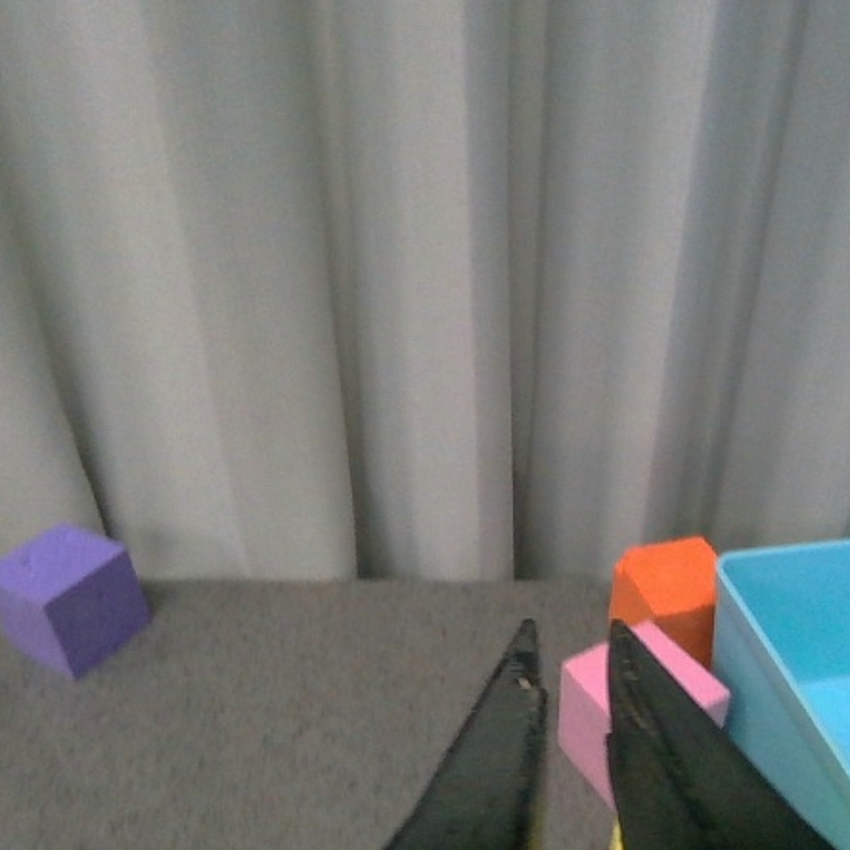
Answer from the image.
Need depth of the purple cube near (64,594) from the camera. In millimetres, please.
The depth is 436 mm.

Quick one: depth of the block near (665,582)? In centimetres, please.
Roughly 43.9 cm from the viewpoint.

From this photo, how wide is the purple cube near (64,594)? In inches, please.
It measures about 3.4 in.

